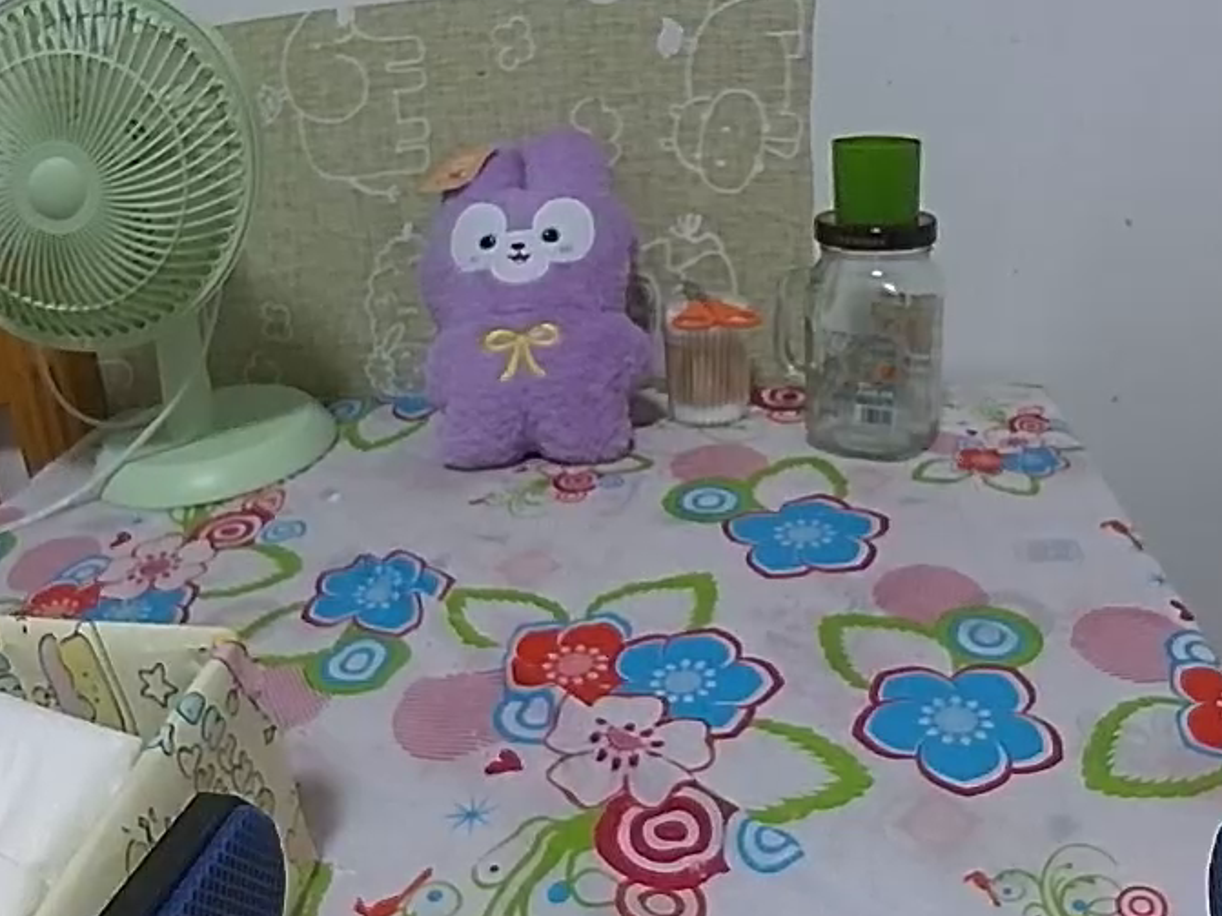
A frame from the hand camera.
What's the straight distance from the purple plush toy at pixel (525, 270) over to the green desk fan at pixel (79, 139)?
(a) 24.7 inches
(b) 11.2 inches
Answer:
b
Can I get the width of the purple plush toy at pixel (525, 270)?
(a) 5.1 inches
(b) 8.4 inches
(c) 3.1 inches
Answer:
a
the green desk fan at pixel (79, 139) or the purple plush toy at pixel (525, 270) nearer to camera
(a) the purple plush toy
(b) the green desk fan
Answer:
b
